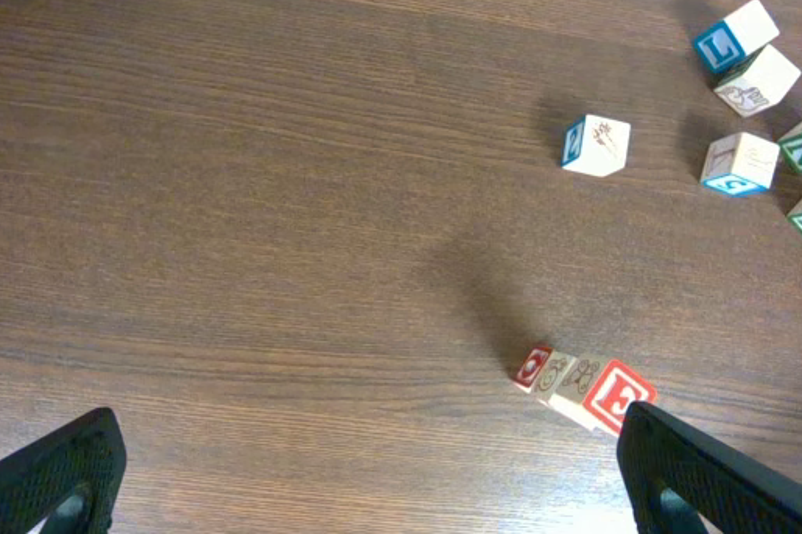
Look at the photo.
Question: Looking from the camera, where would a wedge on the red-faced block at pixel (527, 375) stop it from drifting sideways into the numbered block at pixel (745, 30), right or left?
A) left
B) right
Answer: B

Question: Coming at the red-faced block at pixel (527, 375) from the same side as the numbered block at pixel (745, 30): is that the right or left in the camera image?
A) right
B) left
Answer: A

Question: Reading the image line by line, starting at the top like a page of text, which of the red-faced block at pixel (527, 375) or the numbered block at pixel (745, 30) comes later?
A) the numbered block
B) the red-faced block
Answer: B

